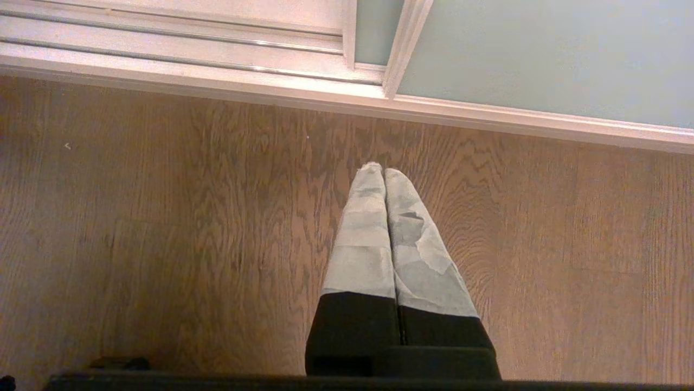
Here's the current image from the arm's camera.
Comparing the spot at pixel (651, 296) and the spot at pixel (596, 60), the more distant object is the spot at pixel (651, 296).
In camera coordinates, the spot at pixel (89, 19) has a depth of 51.7 cm.
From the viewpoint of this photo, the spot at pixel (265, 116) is 58.3 cm away.
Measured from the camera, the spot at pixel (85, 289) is 56.6 cm away.
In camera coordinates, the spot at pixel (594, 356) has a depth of 58.6 cm.
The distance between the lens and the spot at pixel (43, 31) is 51.6 cm.
